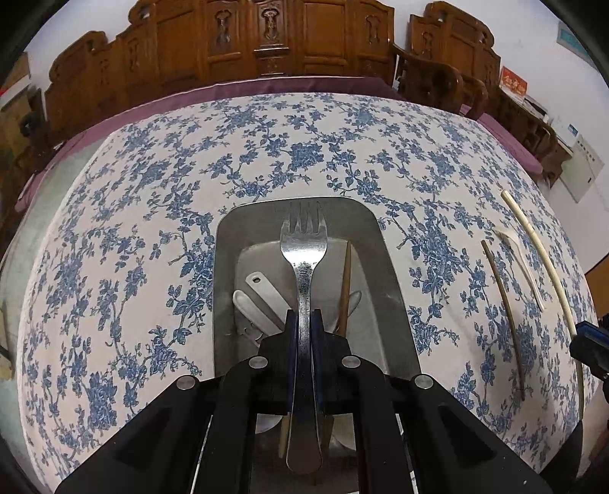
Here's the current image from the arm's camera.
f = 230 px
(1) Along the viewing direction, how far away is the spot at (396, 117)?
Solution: approx. 39.8 cm
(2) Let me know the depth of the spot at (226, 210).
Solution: approx. 24.5 cm
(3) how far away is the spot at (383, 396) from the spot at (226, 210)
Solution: approx. 23.6 cm
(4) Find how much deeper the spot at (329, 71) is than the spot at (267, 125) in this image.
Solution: approx. 49.4 cm
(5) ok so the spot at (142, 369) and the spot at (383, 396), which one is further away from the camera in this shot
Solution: the spot at (142, 369)
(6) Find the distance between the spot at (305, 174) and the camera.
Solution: approx. 28.0 cm
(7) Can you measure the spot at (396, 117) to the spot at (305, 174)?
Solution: approx. 29.4 cm
